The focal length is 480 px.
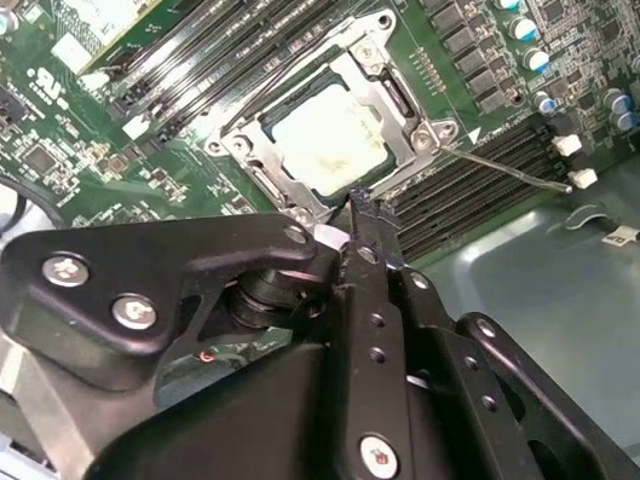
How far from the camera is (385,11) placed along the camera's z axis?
0.631 ft

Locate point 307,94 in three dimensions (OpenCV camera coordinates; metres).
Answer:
(-0.005, -0.062, 0.208)

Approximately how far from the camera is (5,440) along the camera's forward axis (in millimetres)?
236

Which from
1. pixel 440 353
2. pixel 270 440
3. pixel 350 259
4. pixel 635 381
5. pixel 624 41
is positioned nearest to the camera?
pixel 270 440

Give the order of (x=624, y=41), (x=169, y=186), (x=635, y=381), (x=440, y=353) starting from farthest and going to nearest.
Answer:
(x=169, y=186) > (x=624, y=41) > (x=635, y=381) > (x=440, y=353)

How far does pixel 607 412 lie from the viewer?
6.14 inches

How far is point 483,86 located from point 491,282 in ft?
0.30

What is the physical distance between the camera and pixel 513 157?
0.22 m

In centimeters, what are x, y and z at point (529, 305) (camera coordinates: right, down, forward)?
(9.2, 2.9, 20.9)

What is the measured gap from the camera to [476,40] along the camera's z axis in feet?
0.65

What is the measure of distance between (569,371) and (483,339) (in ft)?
0.30

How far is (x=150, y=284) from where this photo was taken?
0.249ft

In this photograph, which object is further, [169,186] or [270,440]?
[169,186]

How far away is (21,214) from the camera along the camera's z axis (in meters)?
0.26

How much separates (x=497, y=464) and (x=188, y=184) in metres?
0.20

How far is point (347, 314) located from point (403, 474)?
0.03 m

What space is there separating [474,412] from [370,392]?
1.9 centimetres

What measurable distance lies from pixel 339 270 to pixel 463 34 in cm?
13.2

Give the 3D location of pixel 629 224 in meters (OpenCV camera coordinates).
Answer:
(0.133, -0.007, 0.203)

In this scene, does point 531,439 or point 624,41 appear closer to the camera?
point 531,439

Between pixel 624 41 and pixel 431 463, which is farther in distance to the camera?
pixel 624 41

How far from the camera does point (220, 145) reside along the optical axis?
0.23 metres

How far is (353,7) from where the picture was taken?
19.4 cm
